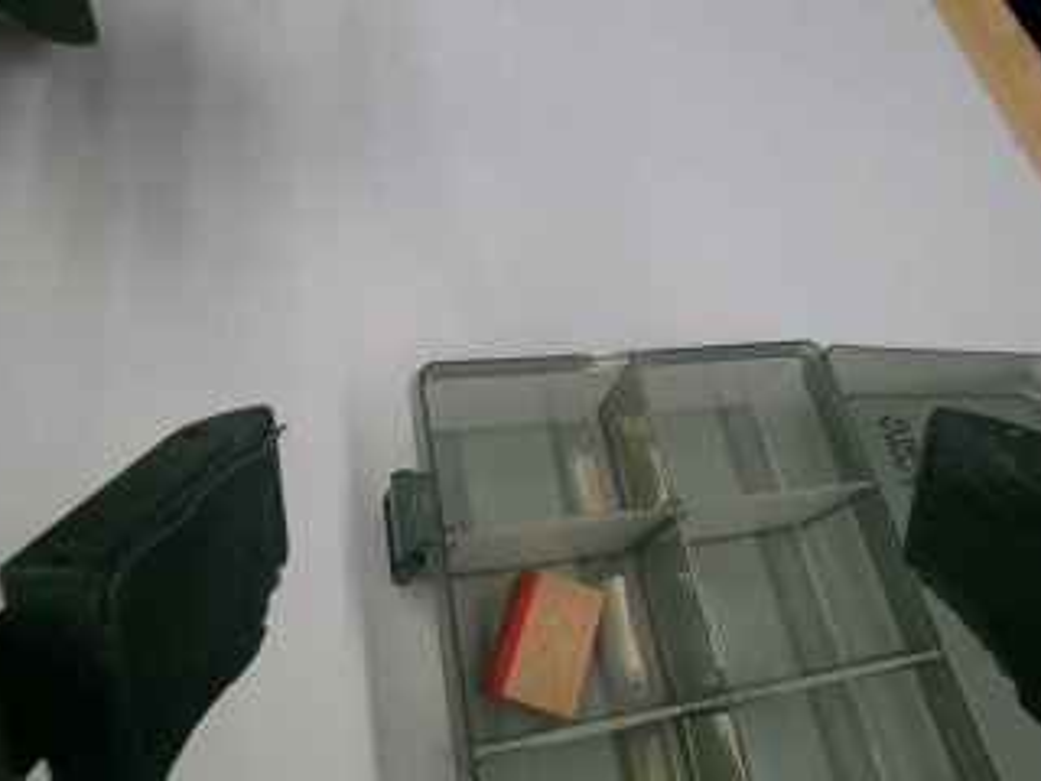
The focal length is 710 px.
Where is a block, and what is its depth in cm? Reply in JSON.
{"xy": [544, 642], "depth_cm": 19.2}
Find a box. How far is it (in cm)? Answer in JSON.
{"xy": [570, 463], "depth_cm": 23.5}
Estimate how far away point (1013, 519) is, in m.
0.08
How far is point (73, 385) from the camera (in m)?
0.21
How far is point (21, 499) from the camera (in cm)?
19.5
